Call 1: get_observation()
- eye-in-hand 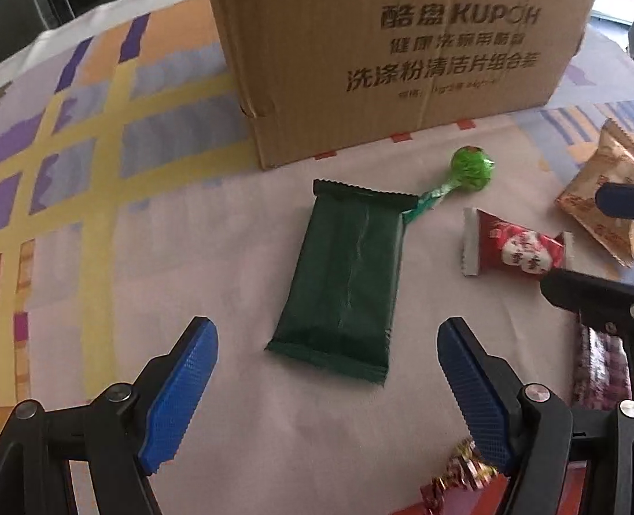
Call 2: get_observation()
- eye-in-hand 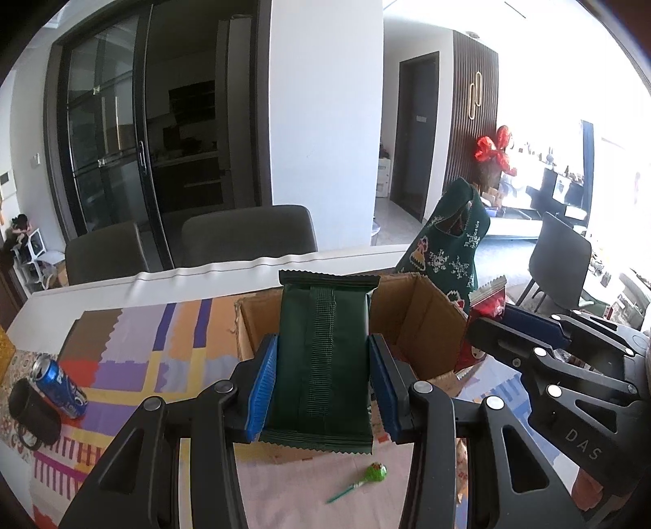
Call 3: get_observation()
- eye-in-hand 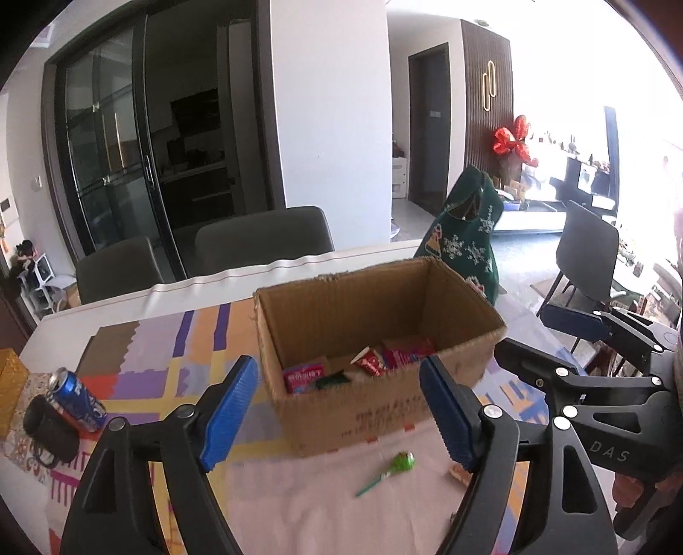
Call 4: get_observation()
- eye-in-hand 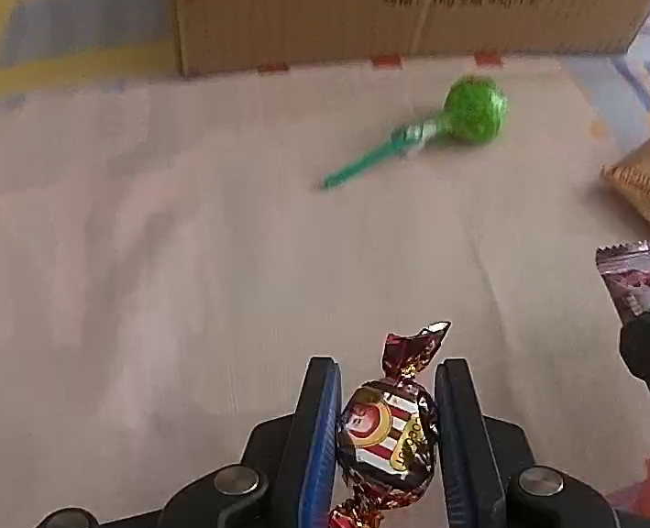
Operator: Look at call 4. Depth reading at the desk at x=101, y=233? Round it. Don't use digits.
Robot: Eighteen centimetres
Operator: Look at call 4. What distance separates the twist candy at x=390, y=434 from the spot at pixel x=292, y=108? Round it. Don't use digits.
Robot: Fourteen centimetres
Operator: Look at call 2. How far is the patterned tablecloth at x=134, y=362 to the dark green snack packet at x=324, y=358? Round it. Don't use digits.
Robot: Forty-two centimetres
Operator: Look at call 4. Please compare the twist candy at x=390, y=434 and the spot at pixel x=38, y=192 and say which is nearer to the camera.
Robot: The twist candy at x=390, y=434
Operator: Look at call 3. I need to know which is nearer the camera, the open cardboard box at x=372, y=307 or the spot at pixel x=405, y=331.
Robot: The open cardboard box at x=372, y=307
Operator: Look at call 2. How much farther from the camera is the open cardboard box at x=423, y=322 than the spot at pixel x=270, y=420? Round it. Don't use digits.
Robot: Twenty-two centimetres
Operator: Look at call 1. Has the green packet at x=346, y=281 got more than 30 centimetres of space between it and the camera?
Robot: No
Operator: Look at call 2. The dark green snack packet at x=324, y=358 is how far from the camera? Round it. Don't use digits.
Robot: Eleven centimetres
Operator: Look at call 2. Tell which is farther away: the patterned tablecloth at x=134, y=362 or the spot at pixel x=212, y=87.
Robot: The spot at pixel x=212, y=87
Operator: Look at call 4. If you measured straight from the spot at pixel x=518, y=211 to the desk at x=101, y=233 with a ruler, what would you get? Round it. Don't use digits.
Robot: Fifteen centimetres
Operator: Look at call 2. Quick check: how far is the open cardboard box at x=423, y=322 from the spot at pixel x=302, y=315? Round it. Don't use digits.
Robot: Twenty-five centimetres
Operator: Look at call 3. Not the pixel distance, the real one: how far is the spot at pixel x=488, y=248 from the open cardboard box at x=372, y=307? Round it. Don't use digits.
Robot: Twenty-three centimetres
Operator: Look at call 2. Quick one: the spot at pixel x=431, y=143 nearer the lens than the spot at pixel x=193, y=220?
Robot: No
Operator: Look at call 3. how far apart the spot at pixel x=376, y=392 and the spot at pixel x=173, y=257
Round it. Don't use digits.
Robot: One hundred sixty centimetres
